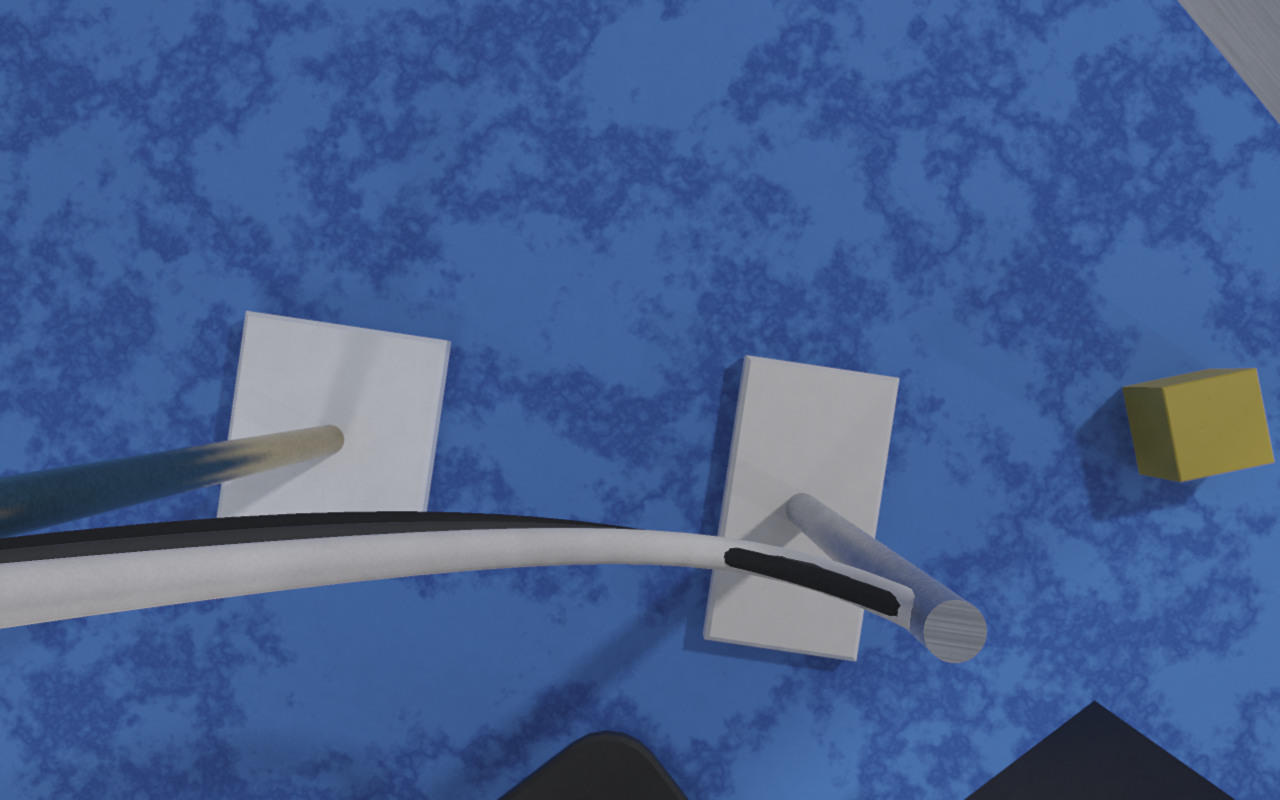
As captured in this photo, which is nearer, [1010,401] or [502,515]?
[502,515]

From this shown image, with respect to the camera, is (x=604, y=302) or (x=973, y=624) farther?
(x=604, y=302)

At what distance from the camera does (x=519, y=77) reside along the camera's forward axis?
1.697 ft

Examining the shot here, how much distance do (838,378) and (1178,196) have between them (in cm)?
17.6

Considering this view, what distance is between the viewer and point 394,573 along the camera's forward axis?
251 millimetres

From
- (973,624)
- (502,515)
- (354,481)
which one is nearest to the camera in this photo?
(973,624)

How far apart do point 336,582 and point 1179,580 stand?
1.379ft

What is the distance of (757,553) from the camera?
0.326 meters

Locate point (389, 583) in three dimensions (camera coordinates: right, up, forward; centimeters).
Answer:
(-11.3, -8.3, 52.2)

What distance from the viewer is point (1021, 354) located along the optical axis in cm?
52.1

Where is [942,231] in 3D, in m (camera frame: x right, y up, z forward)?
(0.136, 0.076, 0.519)

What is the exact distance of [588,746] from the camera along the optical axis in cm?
51.3

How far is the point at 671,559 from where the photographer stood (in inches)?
12.77

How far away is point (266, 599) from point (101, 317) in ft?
0.480

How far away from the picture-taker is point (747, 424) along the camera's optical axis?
1.659 feet

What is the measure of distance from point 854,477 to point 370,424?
0.213 m

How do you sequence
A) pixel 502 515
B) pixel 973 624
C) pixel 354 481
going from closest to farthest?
1. pixel 973 624
2. pixel 502 515
3. pixel 354 481

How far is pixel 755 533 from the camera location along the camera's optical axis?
507mm

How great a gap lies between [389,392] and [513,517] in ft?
0.643

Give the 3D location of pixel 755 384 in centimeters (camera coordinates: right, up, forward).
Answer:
(5.0, 0.7, 50.5)

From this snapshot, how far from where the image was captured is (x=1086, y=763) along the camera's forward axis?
1.269 ft
